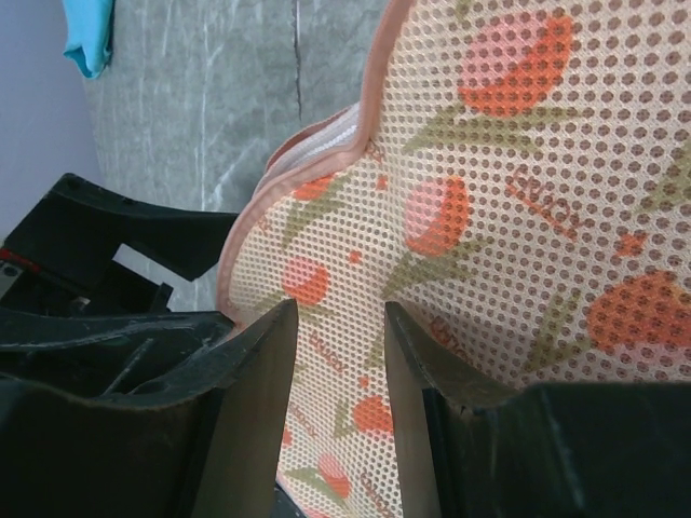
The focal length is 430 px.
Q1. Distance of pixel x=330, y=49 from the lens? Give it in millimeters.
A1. 202 millimetres

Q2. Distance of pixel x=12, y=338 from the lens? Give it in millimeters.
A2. 185 millimetres

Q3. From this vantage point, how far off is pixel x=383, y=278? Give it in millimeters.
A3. 146 millimetres

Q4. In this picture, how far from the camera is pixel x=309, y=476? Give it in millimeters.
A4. 220 millimetres

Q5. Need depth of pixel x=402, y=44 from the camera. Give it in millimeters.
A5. 112 millimetres

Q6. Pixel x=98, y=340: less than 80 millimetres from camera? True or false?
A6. false

